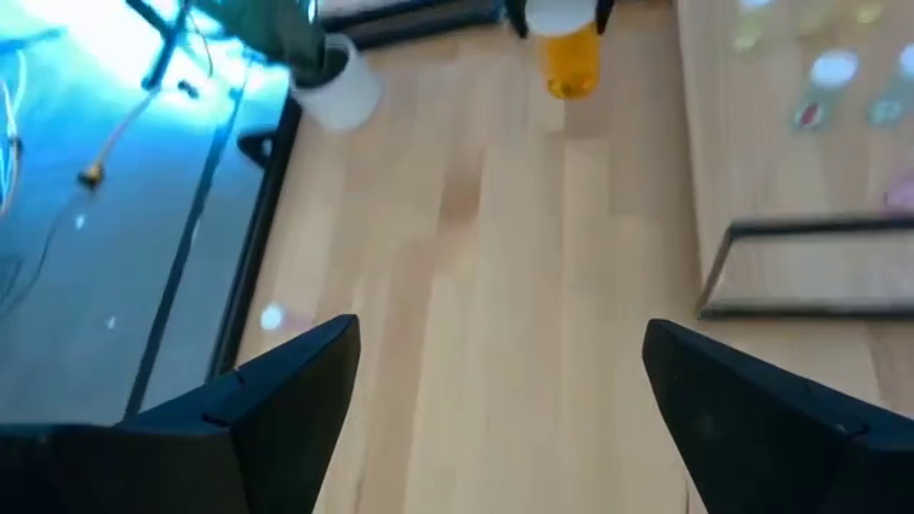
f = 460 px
What's the end-effector-frame vertical offset between the gripper's line and the white cap near column 833, row 72?
(A) down: 72 mm
(B) up: 72 mm
Answer: B
Q: lateral offset of the white cap near column 833, row 72 from the end effector's fingertips.
(A) right: 262 mm
(B) left: 262 mm
Answer: A
